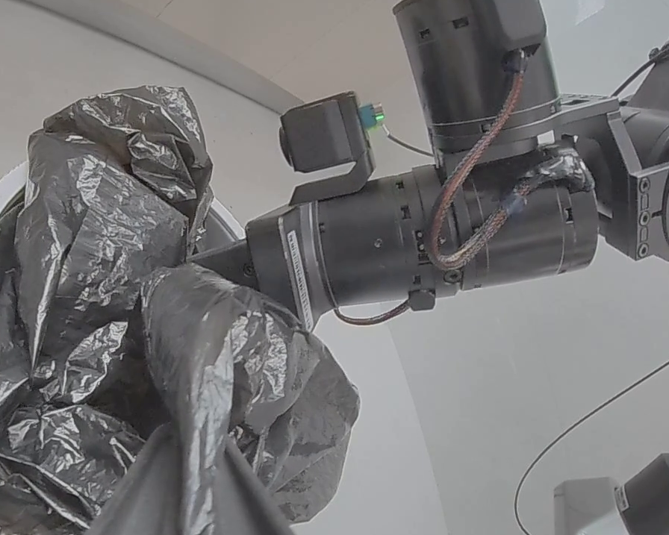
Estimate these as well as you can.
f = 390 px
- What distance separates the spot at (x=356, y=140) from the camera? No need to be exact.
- 17cm
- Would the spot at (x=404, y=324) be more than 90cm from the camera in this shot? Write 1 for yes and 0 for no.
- 1
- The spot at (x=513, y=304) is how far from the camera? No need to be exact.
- 108cm
